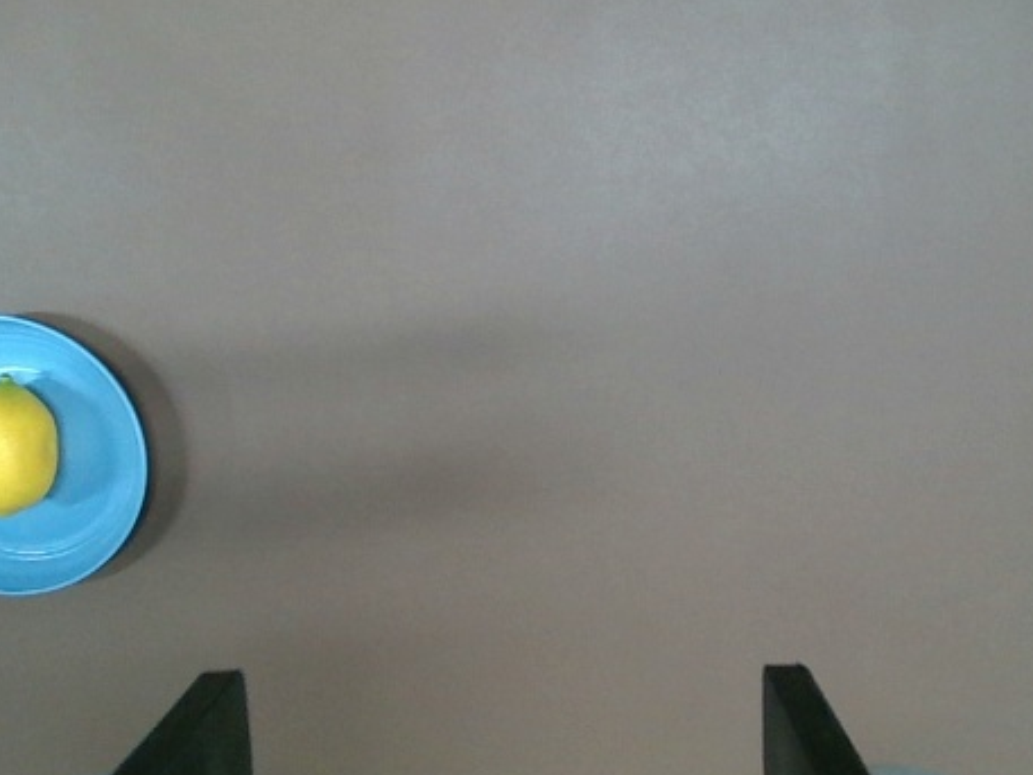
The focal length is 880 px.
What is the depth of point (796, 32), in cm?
57.1
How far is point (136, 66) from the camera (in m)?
0.57
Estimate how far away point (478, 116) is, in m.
0.58
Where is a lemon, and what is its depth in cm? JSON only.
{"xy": [1, 457], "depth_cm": 55.2}
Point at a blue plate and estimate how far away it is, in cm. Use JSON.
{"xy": [35, 550], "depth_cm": 61.4}
